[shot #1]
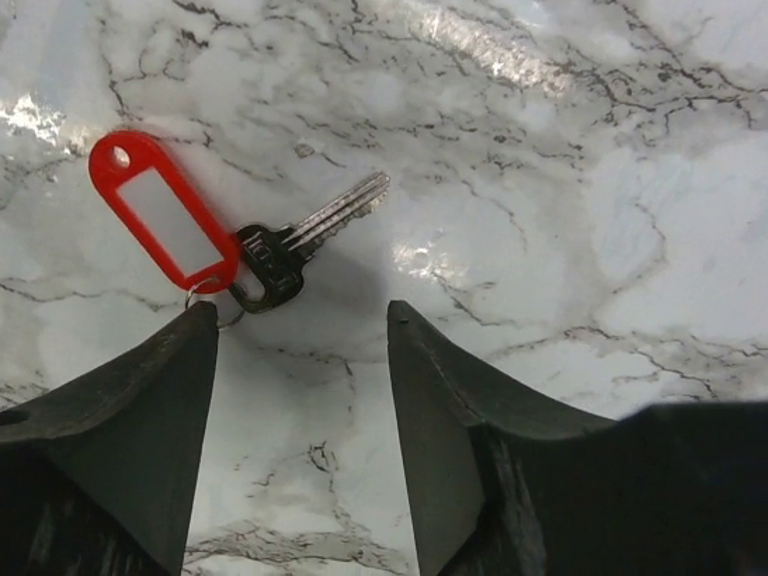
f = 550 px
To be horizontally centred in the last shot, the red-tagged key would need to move right.
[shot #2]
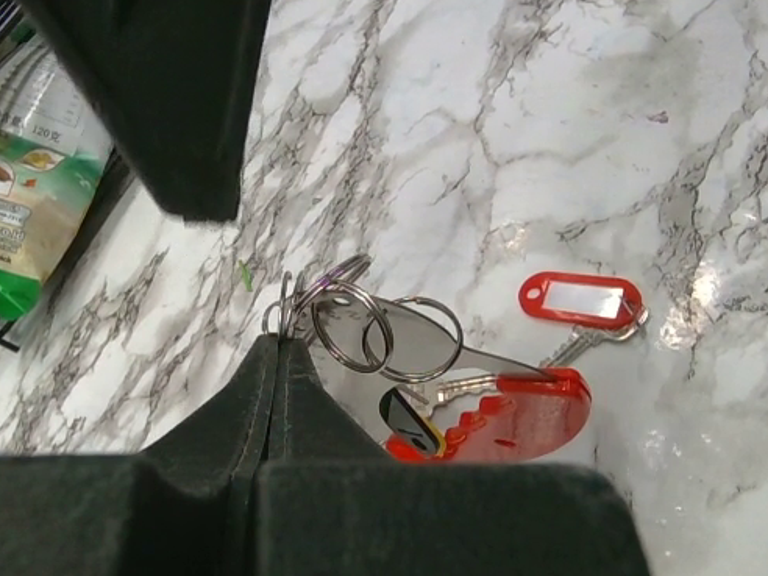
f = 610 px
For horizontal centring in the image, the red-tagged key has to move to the left.
